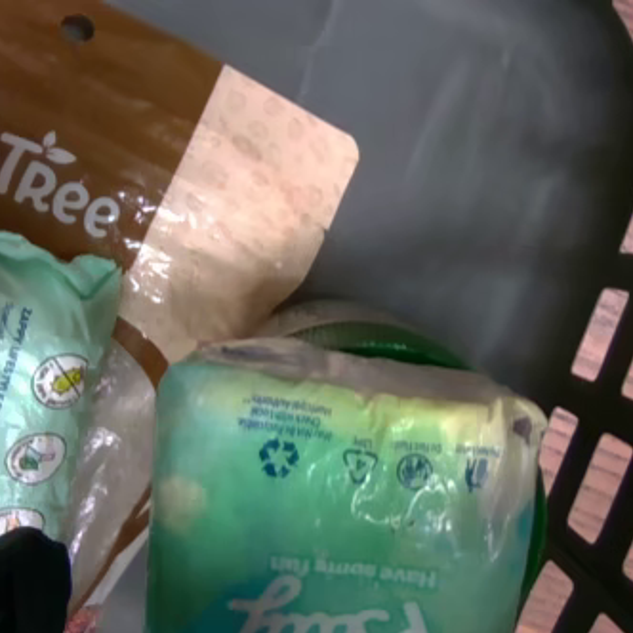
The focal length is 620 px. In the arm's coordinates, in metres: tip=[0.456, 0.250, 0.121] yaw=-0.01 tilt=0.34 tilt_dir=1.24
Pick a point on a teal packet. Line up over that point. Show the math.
Teal packet: pixel (344, 473)
Where the gripper would land: (350, 564)
Gap right in the image ≈ -0.002 m
Gap up in the image ≈ 0.020 m
Image right, in the arm's axes = (cos(yaw), sin(yaw)) = (cos(-0.01), sin(-0.01)) = (1.000, -0.010)
Image up, in the arm's axes = (-sin(yaw), cos(yaw)) = (0.010, 1.000)
Move = gap right × image right + gap up × image up = -0.002 × (1.000, -0.010) + 0.020 × (0.010, 1.000) = (-0.002, 0.020) m
Goal = tip + move = (0.456, 0.250) + (-0.002, 0.020) = (0.454, 0.270) m
Length of the move = √((-0.002)² + 0.020²) = 0.02010 m
Lined up before moving (within 0.02 m)? 0.02010 ≥ 0.02, so no
